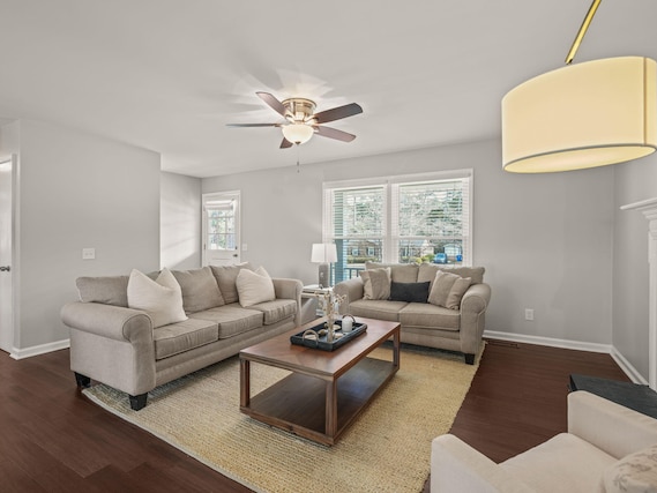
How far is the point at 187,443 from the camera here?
2087mm

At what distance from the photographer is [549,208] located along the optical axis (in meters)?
4.06

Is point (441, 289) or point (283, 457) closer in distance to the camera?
point (283, 457)

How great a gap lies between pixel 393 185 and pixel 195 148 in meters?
2.87

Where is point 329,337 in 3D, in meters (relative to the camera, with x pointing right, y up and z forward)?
(0.01, -0.67, 2.51)

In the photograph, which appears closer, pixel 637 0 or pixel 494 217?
pixel 637 0

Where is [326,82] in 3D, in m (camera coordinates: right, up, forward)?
(-0.02, 1.34, 2.79)

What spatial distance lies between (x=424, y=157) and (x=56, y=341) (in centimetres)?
510

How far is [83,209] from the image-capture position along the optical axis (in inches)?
161

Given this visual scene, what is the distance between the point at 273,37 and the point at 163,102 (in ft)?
5.13

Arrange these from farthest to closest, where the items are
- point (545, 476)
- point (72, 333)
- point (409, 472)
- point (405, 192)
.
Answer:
point (405, 192), point (72, 333), point (409, 472), point (545, 476)

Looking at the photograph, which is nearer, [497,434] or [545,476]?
[545,476]

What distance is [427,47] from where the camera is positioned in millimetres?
2335

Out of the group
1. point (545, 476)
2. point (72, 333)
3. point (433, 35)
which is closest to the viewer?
point (545, 476)

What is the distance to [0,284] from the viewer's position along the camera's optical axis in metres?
3.83

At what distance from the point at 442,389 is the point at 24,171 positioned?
185 inches

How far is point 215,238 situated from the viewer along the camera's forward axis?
691cm

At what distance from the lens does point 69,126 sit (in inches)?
152

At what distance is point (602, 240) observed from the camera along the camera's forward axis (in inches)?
152

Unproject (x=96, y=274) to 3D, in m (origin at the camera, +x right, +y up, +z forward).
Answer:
(-2.89, -0.34, 4.22)

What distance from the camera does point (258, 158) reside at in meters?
5.45

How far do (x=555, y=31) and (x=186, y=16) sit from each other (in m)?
2.25

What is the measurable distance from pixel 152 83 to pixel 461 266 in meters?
3.98
